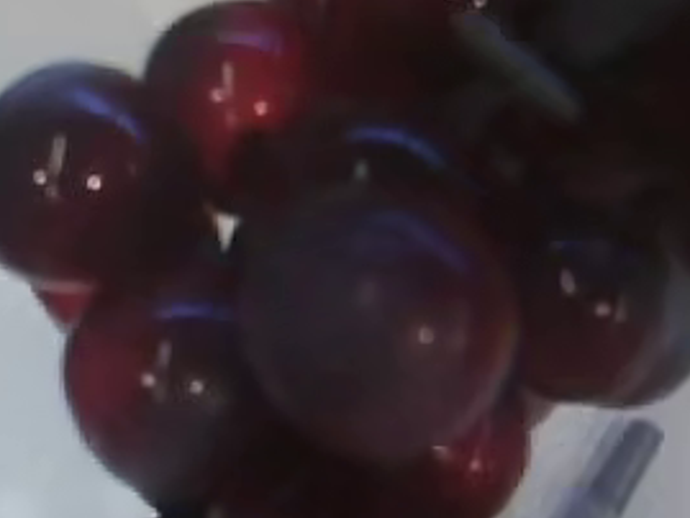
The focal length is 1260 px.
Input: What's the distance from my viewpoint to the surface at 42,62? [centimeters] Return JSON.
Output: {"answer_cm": 45.2}
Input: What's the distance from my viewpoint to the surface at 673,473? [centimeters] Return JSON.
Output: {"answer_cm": 44.7}
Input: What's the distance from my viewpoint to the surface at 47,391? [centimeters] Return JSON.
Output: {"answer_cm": 41.0}
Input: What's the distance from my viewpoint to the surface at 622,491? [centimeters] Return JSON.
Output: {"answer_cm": 43.4}
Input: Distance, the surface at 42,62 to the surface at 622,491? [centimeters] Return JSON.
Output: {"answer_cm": 25.3}
